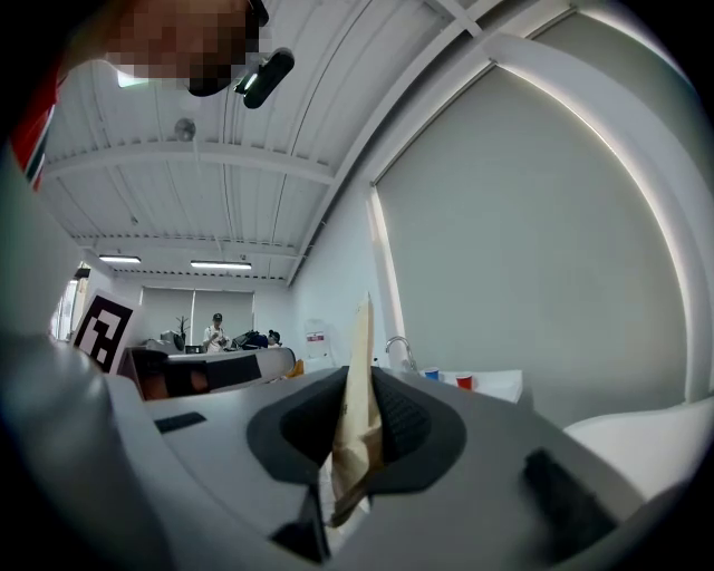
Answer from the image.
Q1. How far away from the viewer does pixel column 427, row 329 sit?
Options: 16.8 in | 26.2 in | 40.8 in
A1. 40.8 in

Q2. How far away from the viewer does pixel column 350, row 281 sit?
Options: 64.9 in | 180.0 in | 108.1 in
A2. 64.9 in

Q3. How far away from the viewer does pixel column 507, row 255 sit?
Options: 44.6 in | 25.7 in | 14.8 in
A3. 25.7 in

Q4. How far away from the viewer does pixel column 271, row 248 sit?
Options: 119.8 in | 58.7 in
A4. 119.8 in

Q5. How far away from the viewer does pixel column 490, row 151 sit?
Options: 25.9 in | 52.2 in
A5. 25.9 in

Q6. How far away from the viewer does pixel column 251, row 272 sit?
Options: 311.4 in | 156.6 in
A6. 156.6 in

